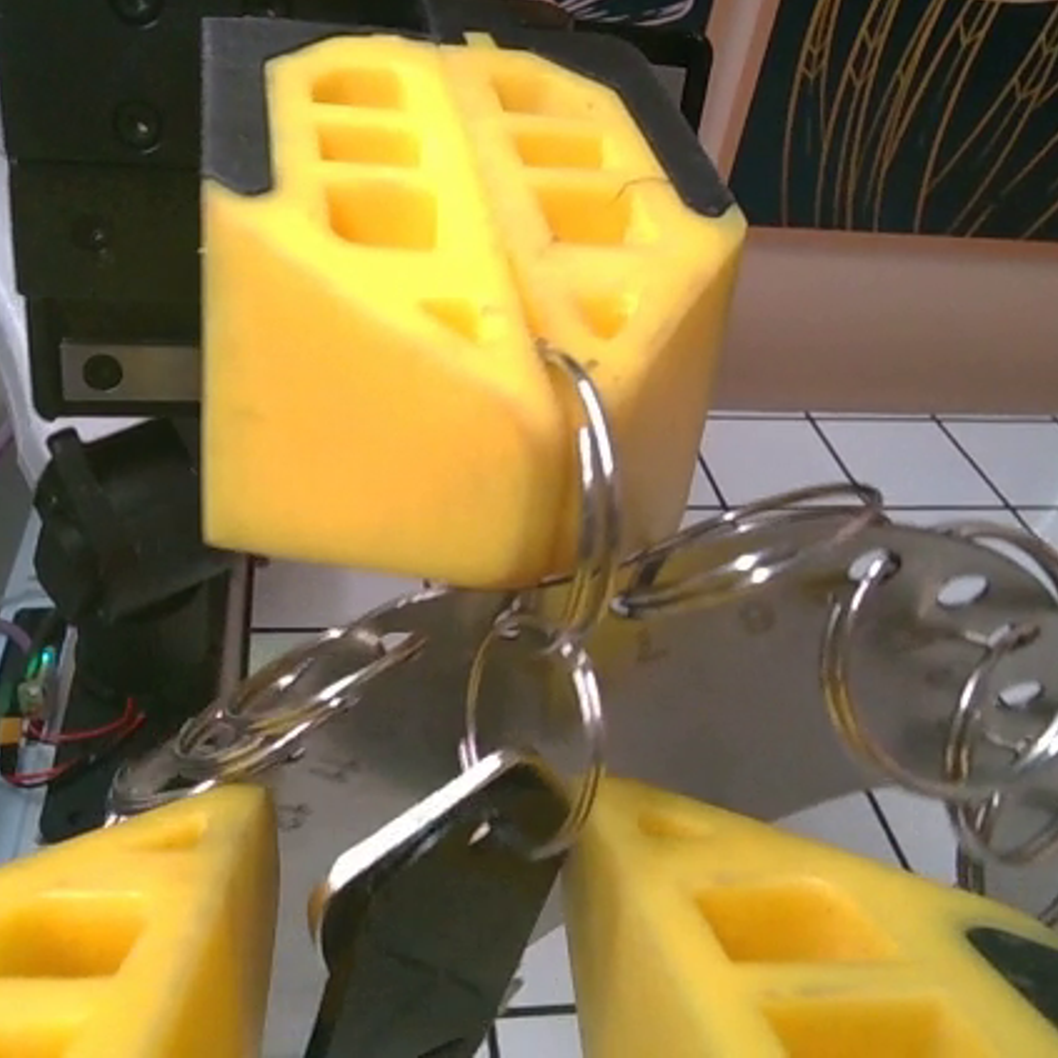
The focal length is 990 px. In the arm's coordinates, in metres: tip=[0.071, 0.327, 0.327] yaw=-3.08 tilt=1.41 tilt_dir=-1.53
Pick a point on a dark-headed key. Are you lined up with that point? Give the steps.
Dark-headed key: pixel (423, 946)
Where the gripper would land if it went straight down: (419, 832)
Gap right in the image ≈ 0.000 m
Gap up in the image ≈ -0.011 m
Image right, in the arm's axes = (cos(yaw), sin(yaw)) = (cos(-3.08), sin(-3.08)) = (-0.998, -0.062)
Image up, in the arm's axes = (-sin(yaw), cos(yaw)) = (0.062, -0.998)
Move = gap right × image right + gap up × image up = 0.000 × (-0.998, -0.062) + (-0.011) × (0.062, -0.998) = (-0.001, 0.011) m
Goal = tip + move = (0.071, 0.327) + (-0.001, 0.011) = (0.070, 0.338) m
Distance to move = √((-0.001)² + 0.011²) = 0.011 m
Lined up (within 0.02 m)? 0.011 < 0.02, so yes
